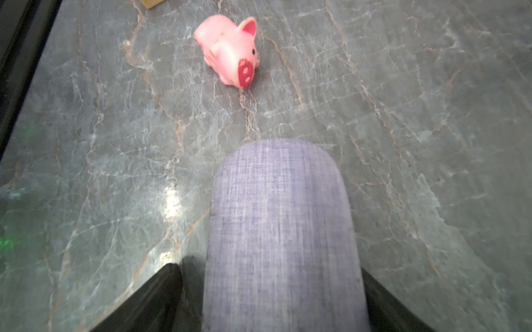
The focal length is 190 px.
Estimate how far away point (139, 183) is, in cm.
11.2
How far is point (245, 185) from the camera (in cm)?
8.1
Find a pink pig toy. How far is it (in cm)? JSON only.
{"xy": [227, 48], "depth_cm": 10.5}
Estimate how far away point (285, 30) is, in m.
0.15
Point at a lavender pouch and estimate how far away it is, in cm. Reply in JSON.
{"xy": [282, 218], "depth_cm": 7.2}
